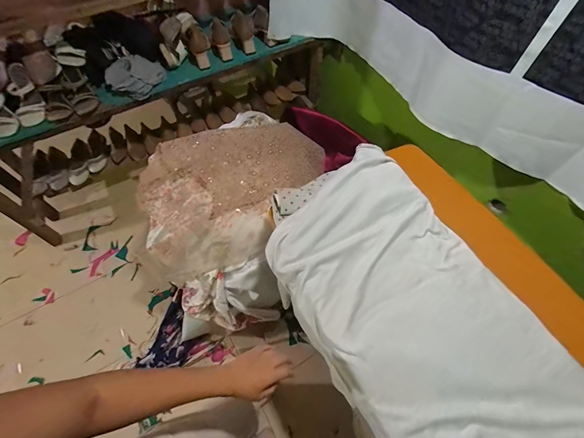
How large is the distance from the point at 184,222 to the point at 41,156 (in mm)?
1042

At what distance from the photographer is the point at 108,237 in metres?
1.49

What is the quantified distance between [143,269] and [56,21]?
3.495 feet

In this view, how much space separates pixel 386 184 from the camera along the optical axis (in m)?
0.67

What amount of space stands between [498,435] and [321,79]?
154.7 cm

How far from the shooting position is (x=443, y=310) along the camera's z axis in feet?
1.79

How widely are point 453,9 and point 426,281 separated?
0.76 metres

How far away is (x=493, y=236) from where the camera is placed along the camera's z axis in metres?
0.71

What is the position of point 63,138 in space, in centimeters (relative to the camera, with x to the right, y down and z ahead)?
(-102.1, -36.0, 125.5)

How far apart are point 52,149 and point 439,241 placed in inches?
64.49

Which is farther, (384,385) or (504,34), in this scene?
(504,34)

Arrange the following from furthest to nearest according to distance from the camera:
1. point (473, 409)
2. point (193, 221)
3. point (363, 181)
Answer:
point (193, 221), point (363, 181), point (473, 409)

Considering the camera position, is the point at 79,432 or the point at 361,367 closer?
the point at 79,432

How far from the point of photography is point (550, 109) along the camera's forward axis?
754 millimetres

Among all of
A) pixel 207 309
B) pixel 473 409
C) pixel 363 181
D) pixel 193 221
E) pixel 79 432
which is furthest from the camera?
pixel 207 309

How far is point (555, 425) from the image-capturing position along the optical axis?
1.491 ft

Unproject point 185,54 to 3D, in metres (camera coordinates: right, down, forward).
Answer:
(-0.439, -0.677, 1.151)

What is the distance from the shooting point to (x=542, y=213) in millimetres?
932

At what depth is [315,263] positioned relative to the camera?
58.4 centimetres

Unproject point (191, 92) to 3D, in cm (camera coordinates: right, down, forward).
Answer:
(-75.1, -94.4, 209.8)

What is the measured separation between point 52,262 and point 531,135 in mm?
2055

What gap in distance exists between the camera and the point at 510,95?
802mm

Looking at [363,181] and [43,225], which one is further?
[43,225]
